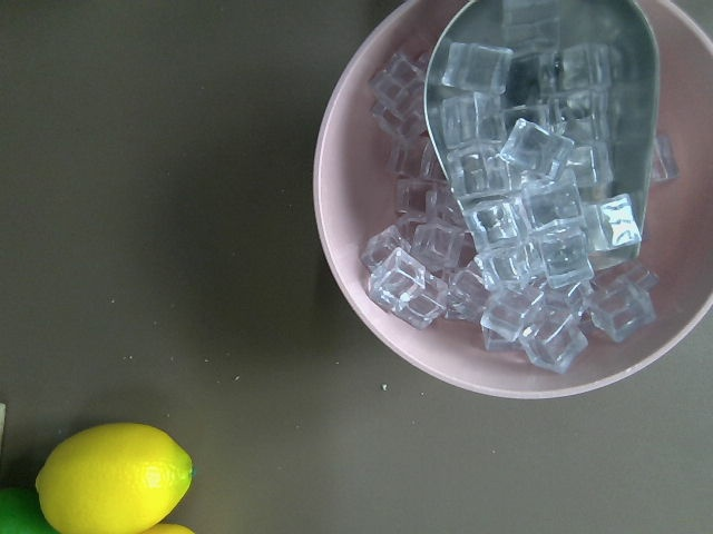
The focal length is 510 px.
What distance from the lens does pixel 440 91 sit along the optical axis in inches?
9.58

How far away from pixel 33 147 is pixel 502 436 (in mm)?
369

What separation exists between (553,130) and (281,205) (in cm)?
17.4

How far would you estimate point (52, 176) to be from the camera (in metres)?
0.344

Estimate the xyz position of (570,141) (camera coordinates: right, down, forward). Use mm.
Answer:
(98, -57, 238)

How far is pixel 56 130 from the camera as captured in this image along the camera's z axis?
0.342m

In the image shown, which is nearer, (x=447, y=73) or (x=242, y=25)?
(x=447, y=73)

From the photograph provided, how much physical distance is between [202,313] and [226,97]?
0.144 m

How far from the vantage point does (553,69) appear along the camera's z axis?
0.785 feet

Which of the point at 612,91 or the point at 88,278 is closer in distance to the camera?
the point at 612,91

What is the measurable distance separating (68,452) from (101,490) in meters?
0.034

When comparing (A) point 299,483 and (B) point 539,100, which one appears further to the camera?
(A) point 299,483

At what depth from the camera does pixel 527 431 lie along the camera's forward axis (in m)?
0.344

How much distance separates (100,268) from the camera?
34.7 cm

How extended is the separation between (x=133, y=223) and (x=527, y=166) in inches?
9.93

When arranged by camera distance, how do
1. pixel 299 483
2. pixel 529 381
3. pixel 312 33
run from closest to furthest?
pixel 529 381, pixel 312 33, pixel 299 483

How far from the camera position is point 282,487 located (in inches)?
13.92

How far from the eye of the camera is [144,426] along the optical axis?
0.332 metres

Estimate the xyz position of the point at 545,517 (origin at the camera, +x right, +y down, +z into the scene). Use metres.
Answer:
(0.127, 0.171, 0.348)

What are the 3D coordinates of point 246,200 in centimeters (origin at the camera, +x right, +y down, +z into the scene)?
(-7.3, -4.3, 34.0)

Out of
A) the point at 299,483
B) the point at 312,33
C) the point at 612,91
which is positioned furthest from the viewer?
the point at 299,483

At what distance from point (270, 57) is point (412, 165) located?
120 mm

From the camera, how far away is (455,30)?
0.751 feet
